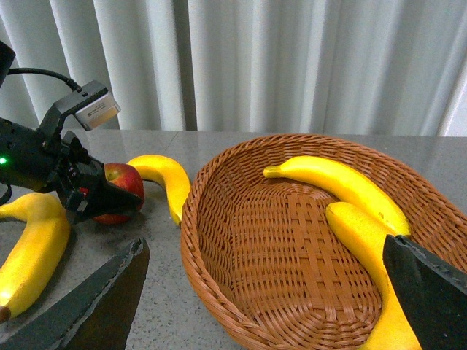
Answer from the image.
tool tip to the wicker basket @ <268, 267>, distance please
about 19 cm
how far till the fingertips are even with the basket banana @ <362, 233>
about 14 cm
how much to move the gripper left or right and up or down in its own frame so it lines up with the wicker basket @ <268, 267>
right: 2 cm, down: 14 cm
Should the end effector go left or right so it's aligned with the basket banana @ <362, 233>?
right
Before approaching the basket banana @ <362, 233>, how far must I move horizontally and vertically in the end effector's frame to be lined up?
right: 11 cm, down: 11 cm
